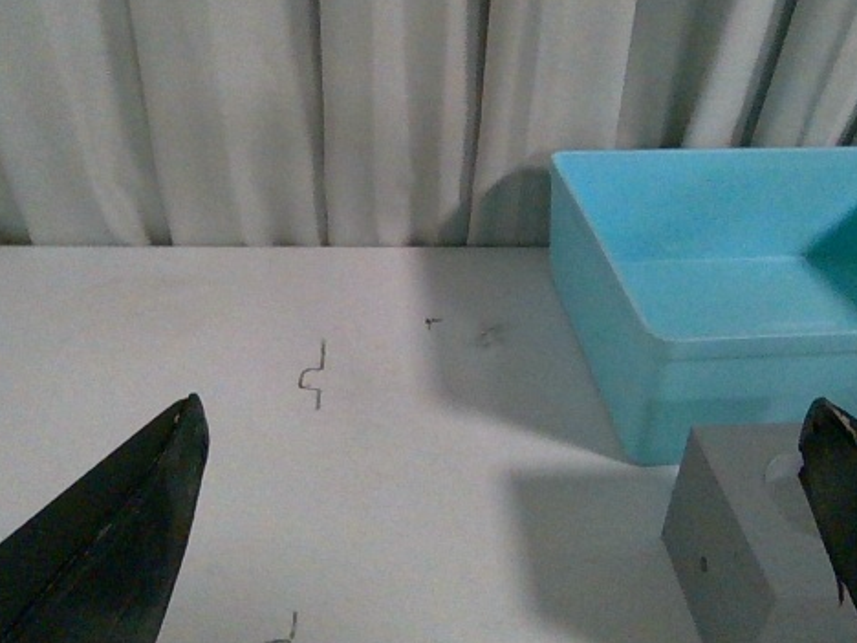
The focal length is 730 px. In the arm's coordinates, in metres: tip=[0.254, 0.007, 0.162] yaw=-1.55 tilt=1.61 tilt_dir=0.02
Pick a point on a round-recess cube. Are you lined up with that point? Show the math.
Round-recess cube: at (735, 554)
Going straight down, the gripper lands: below the picture
Gap right in the picture ≈ 0.130 m
Gap up in the picture ≈ 0.128 m
Picture right, in the arm's axes = (cos(yaw), sin(yaw)) = (cos(-1.55), sin(-1.55)) = (0.021, -1.000)
Picture up, in the arm's axes = (-sin(yaw), cos(yaw)) = (1.000, 0.021)
Move = gap right × picture right + gap up × picture up = 0.130 × (0.021, -1.000) + 0.128 × (1.000, 0.021) = (0.131, -0.127) m
Goal = tip + move = (0.254, 0.007) + (0.131, -0.127) = (0.385, -0.120) m
Distance to move = √(0.131² + (-0.127)²) = 0.182 m
Lined up (within 0.02 m)? 0.182 ≥ 0.02, so no
